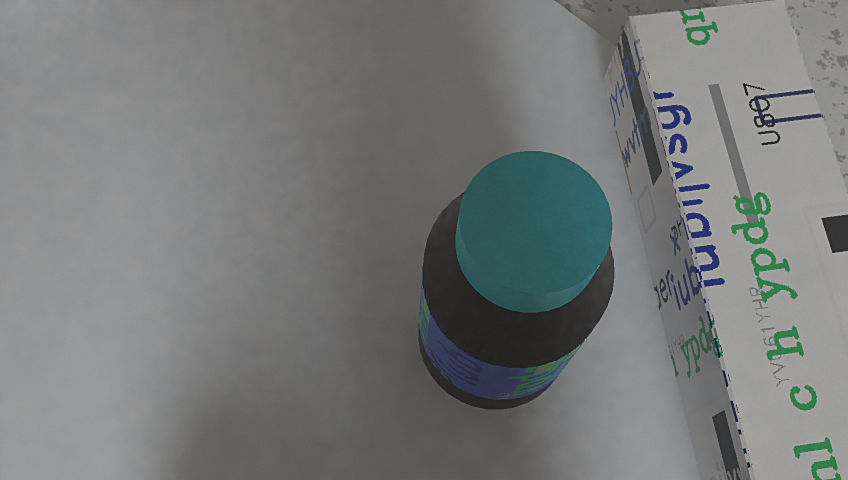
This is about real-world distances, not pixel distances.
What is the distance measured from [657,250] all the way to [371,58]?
0.107 metres

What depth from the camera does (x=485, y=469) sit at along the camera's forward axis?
0.818 feet

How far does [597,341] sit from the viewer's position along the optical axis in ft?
0.862

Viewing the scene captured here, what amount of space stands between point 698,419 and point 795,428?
0.100ft

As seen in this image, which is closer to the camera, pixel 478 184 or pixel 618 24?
pixel 478 184

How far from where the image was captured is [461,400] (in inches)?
10.00

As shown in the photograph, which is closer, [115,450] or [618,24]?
[115,450]

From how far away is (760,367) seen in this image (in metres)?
0.224

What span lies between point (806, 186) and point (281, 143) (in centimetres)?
14.9

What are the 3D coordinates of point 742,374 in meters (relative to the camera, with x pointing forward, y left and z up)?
(0.223, -0.076, -0.032)

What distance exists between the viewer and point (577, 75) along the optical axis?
293mm

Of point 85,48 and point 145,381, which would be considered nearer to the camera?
point 145,381

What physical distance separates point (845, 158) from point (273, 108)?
0.178m

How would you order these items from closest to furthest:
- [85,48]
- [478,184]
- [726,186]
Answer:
[478,184], [726,186], [85,48]

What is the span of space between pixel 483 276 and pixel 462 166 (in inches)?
4.16

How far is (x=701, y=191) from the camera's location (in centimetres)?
24.0

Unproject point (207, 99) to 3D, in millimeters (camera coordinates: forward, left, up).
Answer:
(287, 67, 43)

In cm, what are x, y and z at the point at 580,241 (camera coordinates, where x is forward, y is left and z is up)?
(18.0, -3.0, 0.0)

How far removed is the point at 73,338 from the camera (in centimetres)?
25.9

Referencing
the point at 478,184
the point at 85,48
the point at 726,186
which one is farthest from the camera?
the point at 85,48

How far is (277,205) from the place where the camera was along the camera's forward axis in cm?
27.5

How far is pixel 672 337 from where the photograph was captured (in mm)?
257

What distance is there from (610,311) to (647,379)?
2.2 cm
